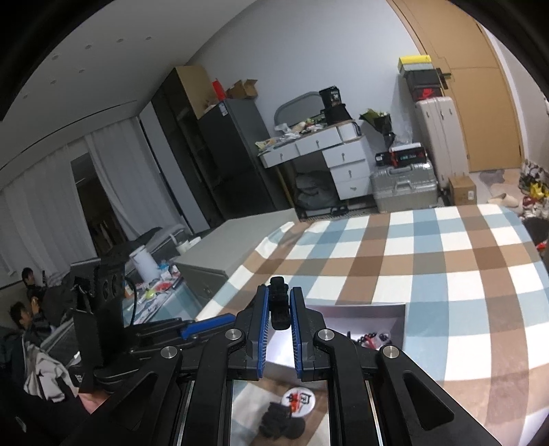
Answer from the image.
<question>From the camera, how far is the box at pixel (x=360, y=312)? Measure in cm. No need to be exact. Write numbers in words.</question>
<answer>Twenty-four centimetres.</answer>
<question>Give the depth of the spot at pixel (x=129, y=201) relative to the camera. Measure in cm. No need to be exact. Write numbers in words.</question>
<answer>Two hundred sixty-three centimetres.</answer>
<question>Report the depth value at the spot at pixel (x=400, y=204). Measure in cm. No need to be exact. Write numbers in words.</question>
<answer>One hundred twenty-four centimetres.</answer>
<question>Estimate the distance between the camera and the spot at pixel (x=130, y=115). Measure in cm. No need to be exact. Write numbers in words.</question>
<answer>Two hundred thirty-three centimetres.</answer>
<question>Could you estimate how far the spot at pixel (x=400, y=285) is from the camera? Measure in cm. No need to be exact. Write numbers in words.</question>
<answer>Thirty centimetres.</answer>
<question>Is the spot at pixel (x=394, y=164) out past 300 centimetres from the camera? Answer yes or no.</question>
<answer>No.</answer>
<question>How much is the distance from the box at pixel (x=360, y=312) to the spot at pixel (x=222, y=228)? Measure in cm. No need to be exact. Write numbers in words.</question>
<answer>Seventy-eight centimetres.</answer>
